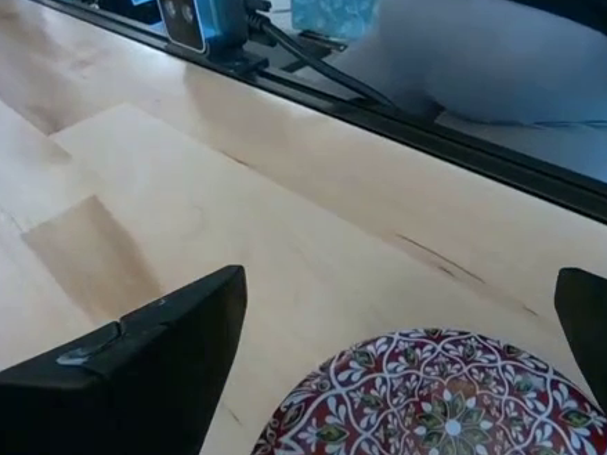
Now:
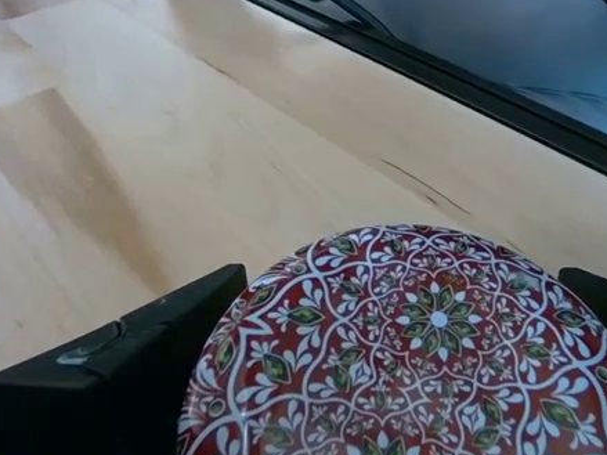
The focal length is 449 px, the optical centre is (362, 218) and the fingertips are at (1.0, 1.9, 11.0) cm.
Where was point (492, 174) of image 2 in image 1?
[501, 237]
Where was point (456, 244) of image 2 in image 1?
[465, 347]
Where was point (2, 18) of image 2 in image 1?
[47, 133]
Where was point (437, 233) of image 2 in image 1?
[446, 337]
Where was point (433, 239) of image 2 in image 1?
[443, 345]
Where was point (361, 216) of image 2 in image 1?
[381, 294]
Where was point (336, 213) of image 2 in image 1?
[357, 293]
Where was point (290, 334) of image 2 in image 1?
[319, 453]
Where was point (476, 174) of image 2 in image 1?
[486, 239]
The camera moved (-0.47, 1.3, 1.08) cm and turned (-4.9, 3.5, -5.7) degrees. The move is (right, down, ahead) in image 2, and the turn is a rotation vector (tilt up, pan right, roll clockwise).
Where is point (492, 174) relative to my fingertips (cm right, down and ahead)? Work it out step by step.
In image 1: (501, 237)
Lens distortion: small
Without the rotation = (501, 237) rotated by (4.9, -3.5, 5.7) degrees = (471, 211)
Disparity in y = 211 − 174 = 37 px
Pixels from centre = 211 − 218 = -7 px
Depth = (focal length × move down − pixels from centre × move ahead) / disparity = (449 × 1.3 − (-7) × 1.08) / 37 = (583.7 − (-7.56)) / 37 = 591.26 / 37 = 16.0 cm
Right of the camera = (x − centre x) × depth / focal length = (492 − 362) × 16.0 / 449 = 4.6 cm
Down from the camera = (y − centre y) × depth / focal length = (174 − 218) × 16.0 / 449 = -1.6 cm
From the fingertips = (right, down, depth) − fingertips = (4.6, -1.6, 16.0) − (1.0, 1.9, 11.0) = (3.6, -3.5, 5.0) cm
Between the fingers? no
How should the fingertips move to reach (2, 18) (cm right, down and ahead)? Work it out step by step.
In image 1: (47, 133)
Lens distortion: small
Without the rotation = (47, 133) rotated by (4.9, -3.5, 5.7) degrees = (9, 53)
Disparity in y = 53 − 18 = 35 px
Pixels from centre = 53 − 218 = -165 px
Depth = (focal length × move down − pixels from centre × move ahead) / disparity = (449 × 1.3 − (-165) × 1.08) / 35 = (583.7 − (-178.2)) / 35 = 761.9 / 35 = 21.8 cm
Right of the camera ≈ -17.7 cm
Down from the camera ≈ -9.8 cm
From the fingertips = (right, down, depth) − fingertips = (-17.7, -9.8, 21.8) − (1.0, 1.9, 11.0) = (-18.7, -11.7, 10.8) cm
Between the fingers? no
